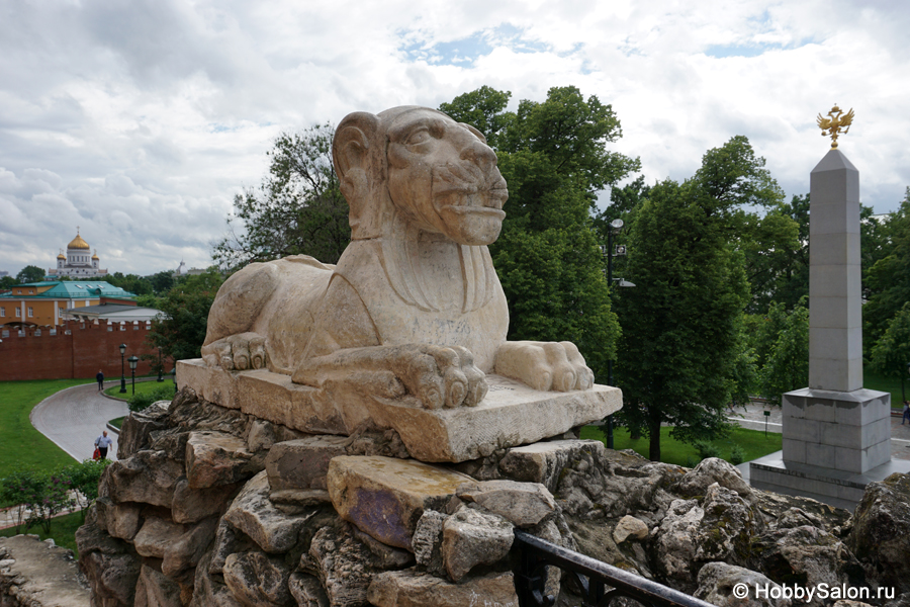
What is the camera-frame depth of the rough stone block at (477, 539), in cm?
210.9
